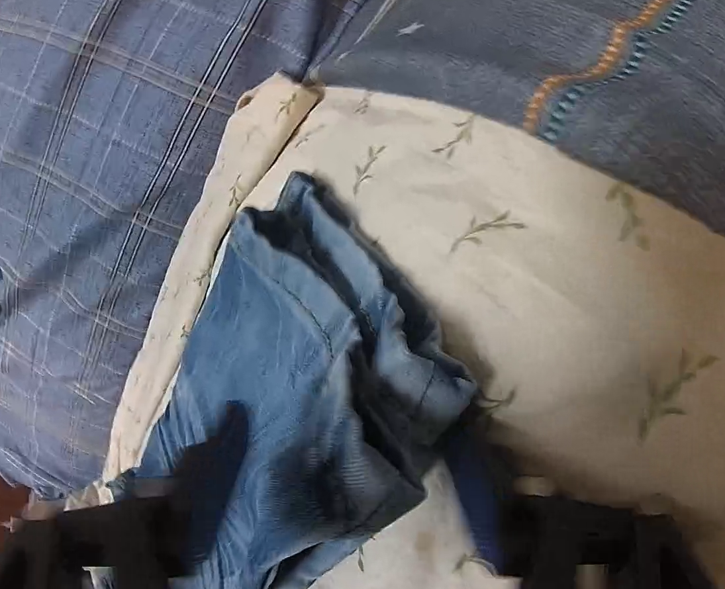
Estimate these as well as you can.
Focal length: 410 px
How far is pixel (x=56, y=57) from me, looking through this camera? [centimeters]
Around 29.4 cm
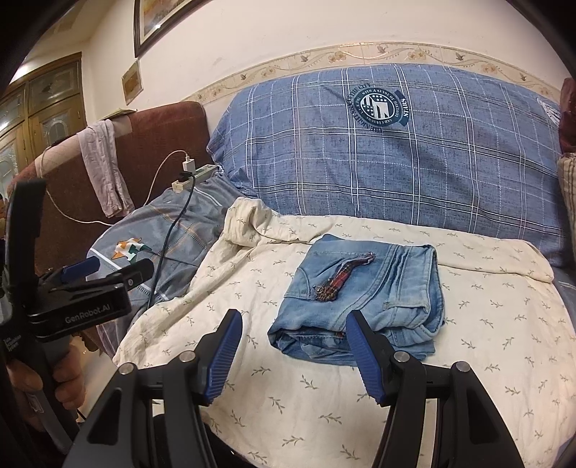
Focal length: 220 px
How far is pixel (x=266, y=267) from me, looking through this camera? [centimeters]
Around 44.8 cm
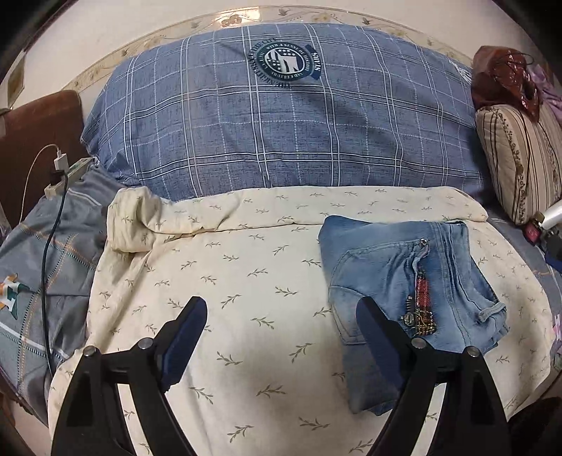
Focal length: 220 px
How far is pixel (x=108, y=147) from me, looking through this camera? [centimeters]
Around 36.4 cm
